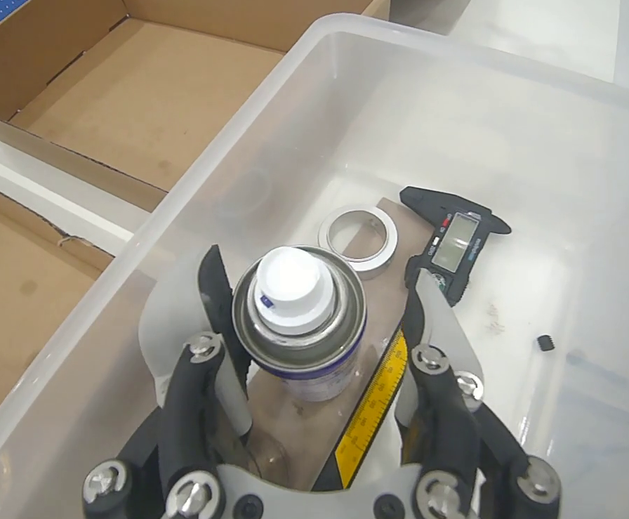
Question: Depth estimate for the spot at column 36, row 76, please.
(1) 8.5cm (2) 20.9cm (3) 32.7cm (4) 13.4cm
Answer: (3) 32.7cm

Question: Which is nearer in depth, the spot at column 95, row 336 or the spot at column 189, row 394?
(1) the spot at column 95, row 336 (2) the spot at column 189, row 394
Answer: (2) the spot at column 189, row 394

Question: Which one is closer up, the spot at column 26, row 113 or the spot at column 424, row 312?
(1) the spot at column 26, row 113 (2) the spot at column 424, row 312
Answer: (2) the spot at column 424, row 312

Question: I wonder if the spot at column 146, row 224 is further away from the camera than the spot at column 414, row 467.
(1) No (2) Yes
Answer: (2) Yes

